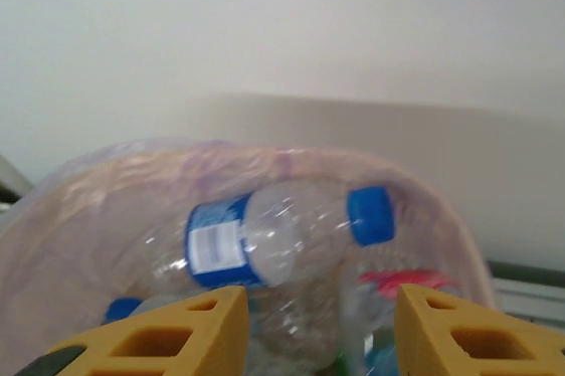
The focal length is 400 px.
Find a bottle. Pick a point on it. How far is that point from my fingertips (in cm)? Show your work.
Where the fingertips would meet: at (322, 303), depth: about 9.4 cm
Bottle: at (279, 233), depth: about 22.0 cm
Ahead = object depth - fingertip depth = 22.0 - 9.4 = 12.6 cm
Right of the fingertips: about -2.3 cm
Down from the fingertips: about 0.7 cm
Total distance = sqrt(ahead^2 + right^2 + down^2) = sqrt(12.6^2 + (-2.3)^2 + 0.7^2) = 12.8 cm
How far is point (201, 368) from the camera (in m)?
0.062
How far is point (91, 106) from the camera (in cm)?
47.4
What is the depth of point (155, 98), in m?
0.437
